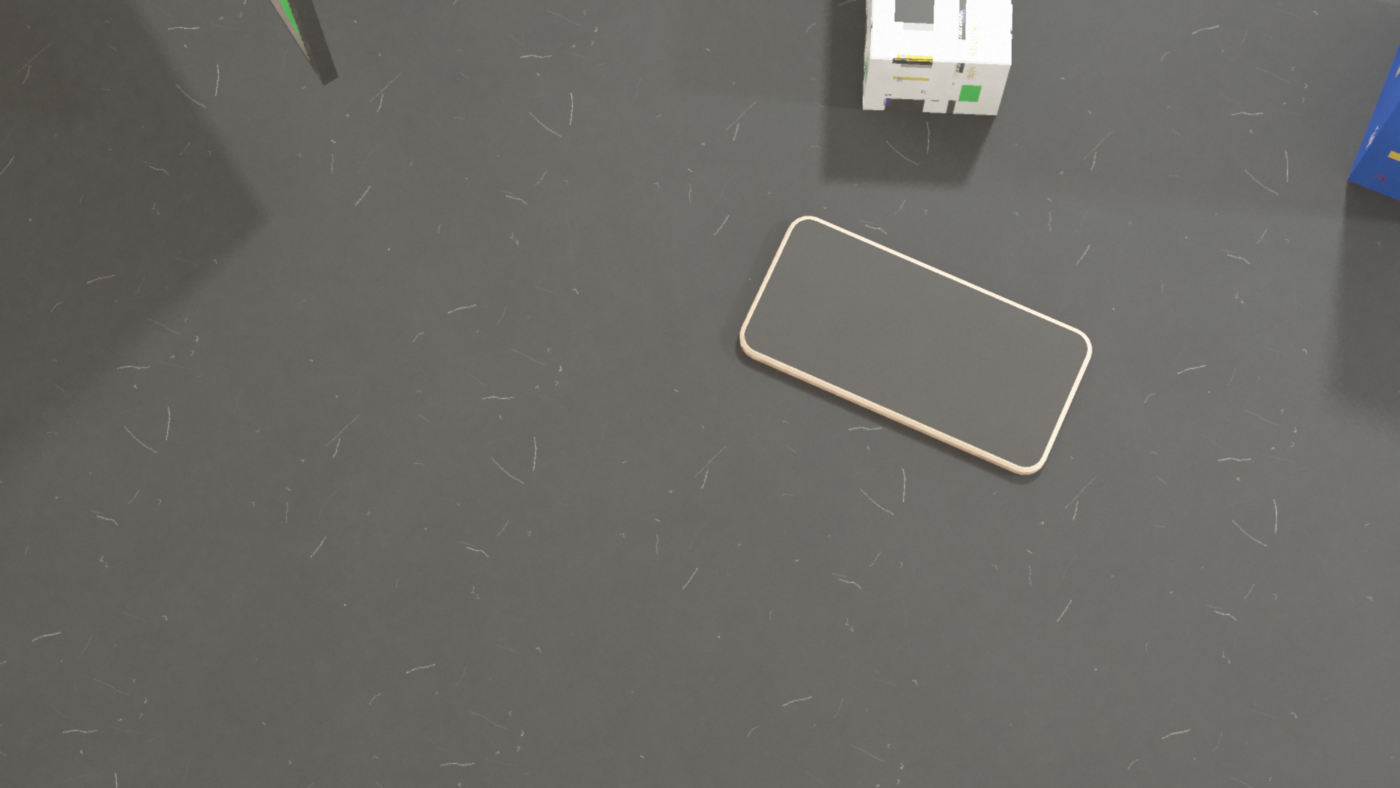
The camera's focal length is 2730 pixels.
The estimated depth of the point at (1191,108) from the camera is 136 centimetres.
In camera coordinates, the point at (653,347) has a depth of 133 centimetres.
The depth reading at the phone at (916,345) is 132 centimetres.
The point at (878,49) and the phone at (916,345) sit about 14 centimetres from each other.
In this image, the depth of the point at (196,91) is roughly 137 centimetres.
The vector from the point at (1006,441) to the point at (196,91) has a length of 44 centimetres.
